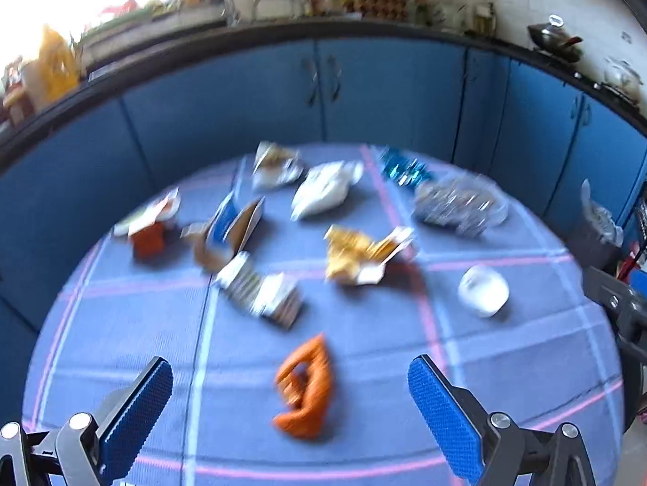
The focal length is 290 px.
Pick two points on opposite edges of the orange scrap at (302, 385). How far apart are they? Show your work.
Real size: about 3.3 cm
Opposite edges: (277, 384), (332, 387)
Apparent size = sqrt((332 - 277)^2 + (387 - 384)^2) = 55 px
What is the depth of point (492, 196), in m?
0.28
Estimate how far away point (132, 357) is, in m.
0.20
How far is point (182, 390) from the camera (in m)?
0.18
